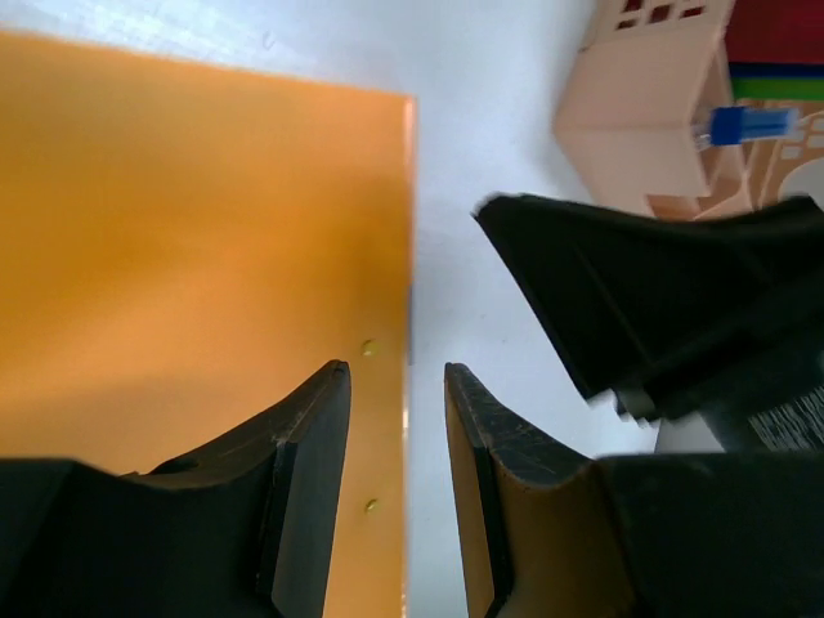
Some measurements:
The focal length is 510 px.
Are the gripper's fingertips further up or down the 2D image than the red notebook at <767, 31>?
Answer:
Down
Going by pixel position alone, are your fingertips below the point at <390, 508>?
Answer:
No
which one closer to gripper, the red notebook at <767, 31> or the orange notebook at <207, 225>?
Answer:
The orange notebook
